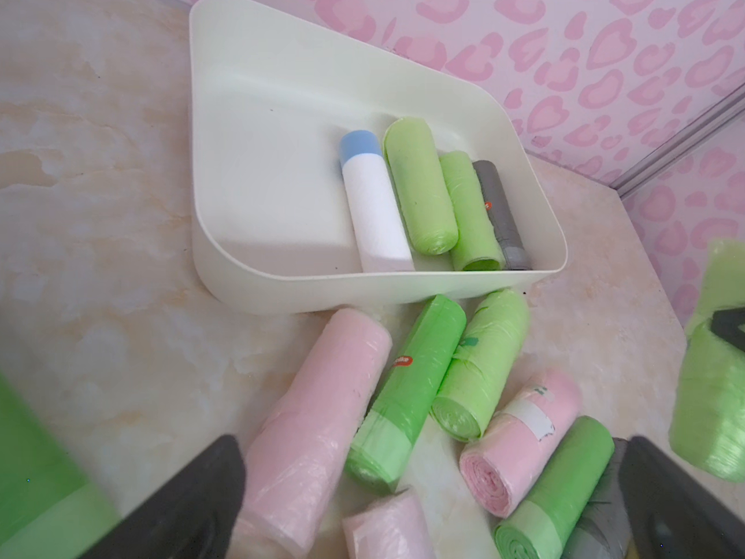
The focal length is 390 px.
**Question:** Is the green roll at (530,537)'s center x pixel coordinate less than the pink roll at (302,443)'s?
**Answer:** no

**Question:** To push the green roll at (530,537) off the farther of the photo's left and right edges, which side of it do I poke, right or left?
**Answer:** right

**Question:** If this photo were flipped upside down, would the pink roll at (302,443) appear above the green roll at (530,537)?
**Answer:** no

